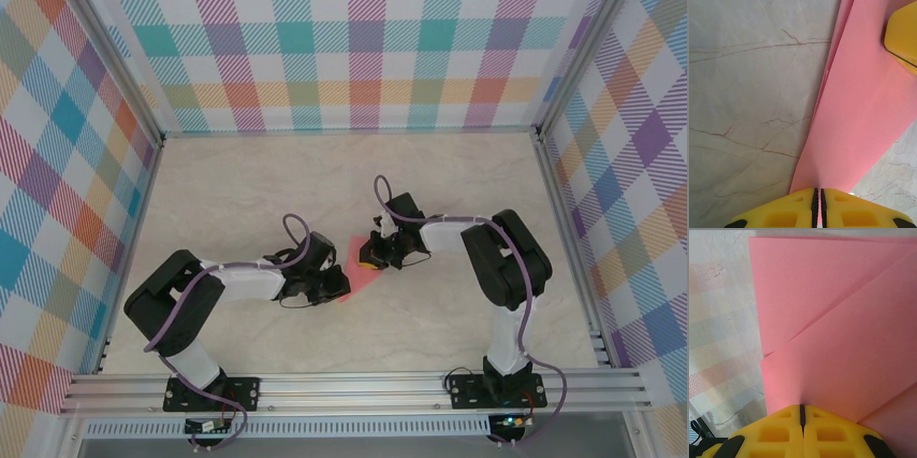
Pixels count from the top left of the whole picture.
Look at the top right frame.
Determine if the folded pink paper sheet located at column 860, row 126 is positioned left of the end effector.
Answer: no
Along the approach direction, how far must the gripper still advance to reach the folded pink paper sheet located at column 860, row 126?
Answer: 0.8 in
